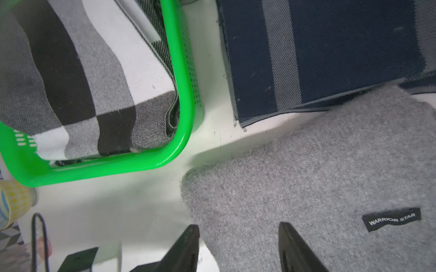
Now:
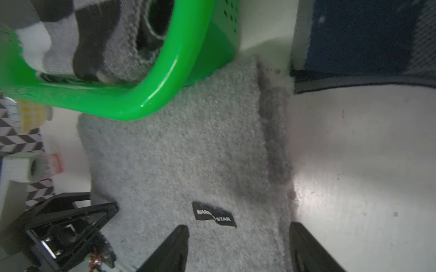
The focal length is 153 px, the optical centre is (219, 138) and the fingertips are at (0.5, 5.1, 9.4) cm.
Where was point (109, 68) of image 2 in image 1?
[136, 144]
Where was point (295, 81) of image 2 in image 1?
[239, 122]
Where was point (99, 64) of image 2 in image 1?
[128, 143]
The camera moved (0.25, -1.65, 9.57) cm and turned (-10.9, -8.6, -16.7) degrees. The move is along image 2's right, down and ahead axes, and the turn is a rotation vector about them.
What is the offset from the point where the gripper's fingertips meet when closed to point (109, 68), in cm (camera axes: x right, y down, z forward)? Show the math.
Same point in image 1: (136, 144)
Lens distortion: small
With the camera's turn undone = (136, 144) rotated by (10.9, 8.6, 16.7) degrees = (168, 96)
Parallax in x = 168 - 109 = 59 px
Pixels from centre = 168 - 219 = -51 px
Depth = (focal length * move right - pixels from centre * move ahead) / parallax = (153 * 0.25 - (-51) * 9.57) / 59 = (38.25 - (-488.07)) / 59 = 526.32 / 59 = 8.9 cm
Right of the camera ~ -6.5 cm
Down from the camera ~ -3.8 cm
Offset = (right, down, depth) - fingertips = (-6.5, -3.8, 8.9) - (0.5, 5.1, 9.4) = (-7.0, -8.9, -0.5) cm
If I closed now, would that point be between the fingertips? no
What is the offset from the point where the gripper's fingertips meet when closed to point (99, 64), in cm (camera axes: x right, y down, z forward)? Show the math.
Same point in image 1: (128, 143)
Lens distortion: small
With the camera's turn undone = (128, 143) rotated by (10.9, 8.6, 16.7) degrees = (161, 93)
Parallax in x = 161 - 99 = 62 px
Pixels from centre = 161 - 219 = -58 px
Depth = (focal length * move right - pixels from centre * move ahead) / parallax = (153 * 0.25 - (-58) * 9.57) / 62 = (38.25 - (-555.06)) / 62 = 593.31 / 62 = 9.6 cm
Right of the camera ~ -7.6 cm
Down from the camera ~ -4.3 cm
Offset = (right, down, depth) - fingertips = (-7.6, -4.3, 9.6) - (0.5, 5.1, 9.4) = (-8.1, -9.4, 0.2) cm
If I closed now, would that point be between the fingertips? no
